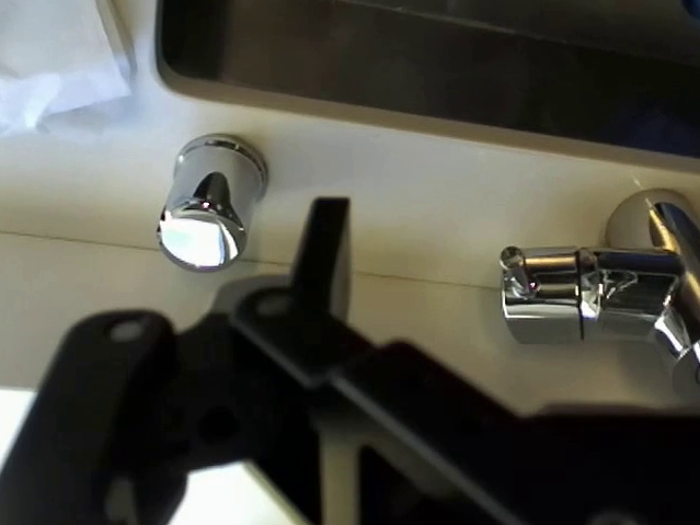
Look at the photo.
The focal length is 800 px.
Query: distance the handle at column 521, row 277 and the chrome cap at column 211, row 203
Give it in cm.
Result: about 15.1 cm
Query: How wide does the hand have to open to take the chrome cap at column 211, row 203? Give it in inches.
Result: about 1.6 in
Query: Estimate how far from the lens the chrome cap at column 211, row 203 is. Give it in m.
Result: about 0.365 m
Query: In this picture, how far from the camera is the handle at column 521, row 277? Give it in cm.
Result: about 38.8 cm
